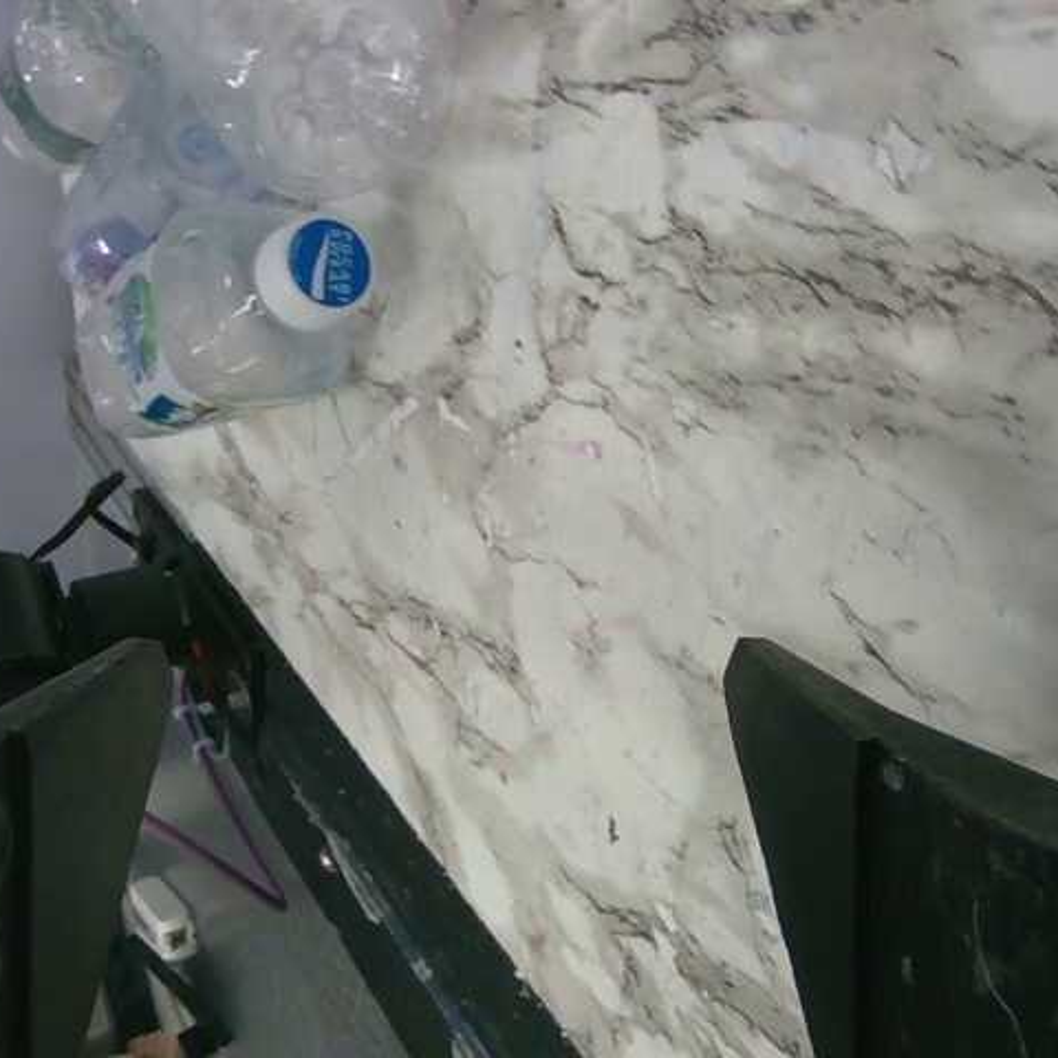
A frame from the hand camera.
Question: Which side of the frame should the arm head for if it wants to touch the white cap @ <311, 270>: right or left?
Answer: Left

Question: Scanning the photo from its left edge to its right, does the centre come before or after the bottle @ <208, 336>?
Answer: After

